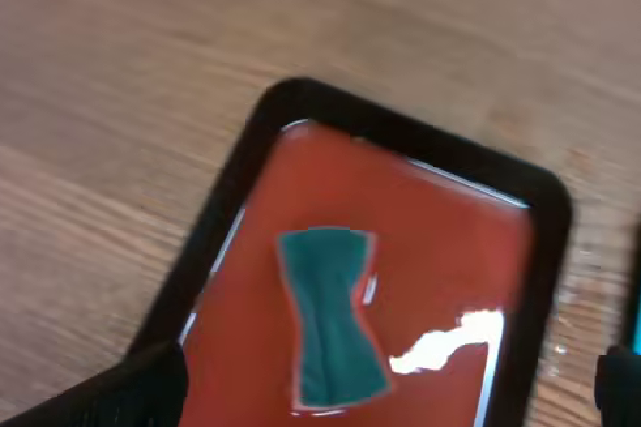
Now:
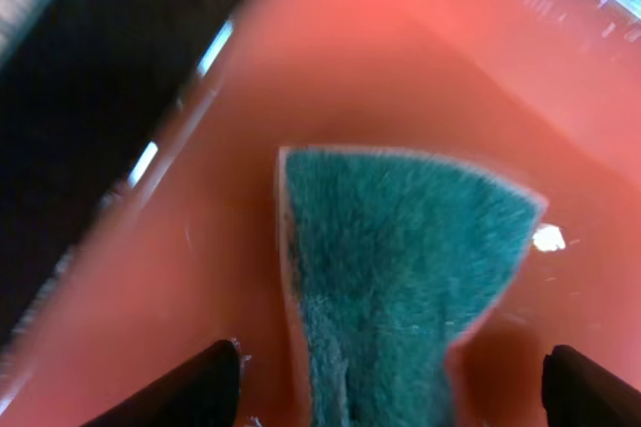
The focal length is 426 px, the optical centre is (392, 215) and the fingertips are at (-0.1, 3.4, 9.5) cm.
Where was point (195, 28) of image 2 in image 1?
[228, 219]
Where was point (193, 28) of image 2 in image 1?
[228, 219]
